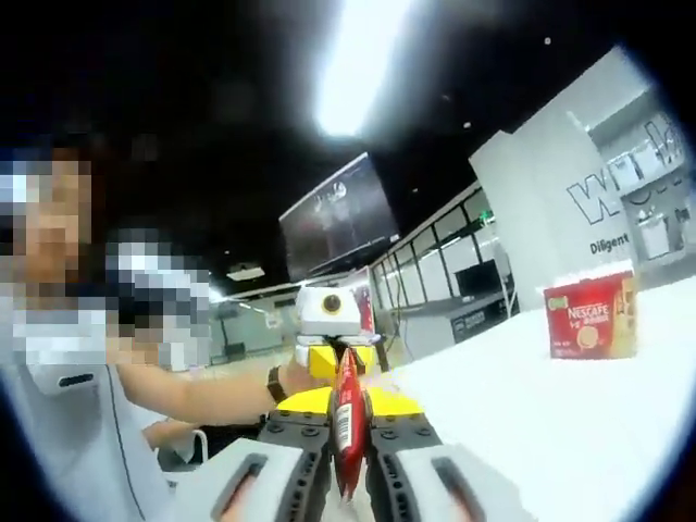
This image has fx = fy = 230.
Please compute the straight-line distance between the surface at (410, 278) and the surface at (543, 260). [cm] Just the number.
374.2
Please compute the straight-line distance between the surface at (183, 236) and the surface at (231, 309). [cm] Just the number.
259.0
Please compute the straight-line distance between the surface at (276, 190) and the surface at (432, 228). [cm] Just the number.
333.2
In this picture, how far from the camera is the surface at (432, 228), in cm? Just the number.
460.9
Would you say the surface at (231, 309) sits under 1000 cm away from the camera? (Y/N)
Y
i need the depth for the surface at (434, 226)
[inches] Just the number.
178.3
